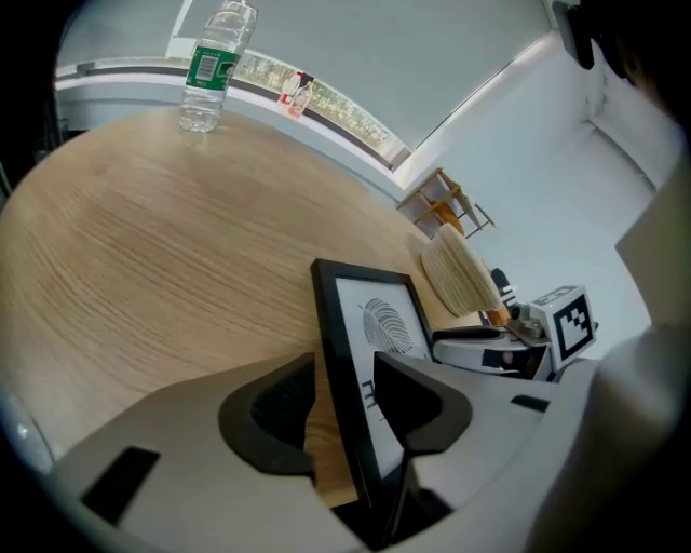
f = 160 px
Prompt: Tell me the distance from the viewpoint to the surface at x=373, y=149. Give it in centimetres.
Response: Its depth is about 124.6 centimetres.

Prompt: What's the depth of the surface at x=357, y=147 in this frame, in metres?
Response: Estimated at 1.180 metres.

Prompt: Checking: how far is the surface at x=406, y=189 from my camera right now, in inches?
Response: About 50.9 inches.

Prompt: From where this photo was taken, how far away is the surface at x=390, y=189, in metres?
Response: Estimated at 1.276 metres.

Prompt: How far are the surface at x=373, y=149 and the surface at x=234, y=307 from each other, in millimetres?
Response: That's roughly 1648 millimetres.

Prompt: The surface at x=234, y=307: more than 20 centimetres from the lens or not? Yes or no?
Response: No

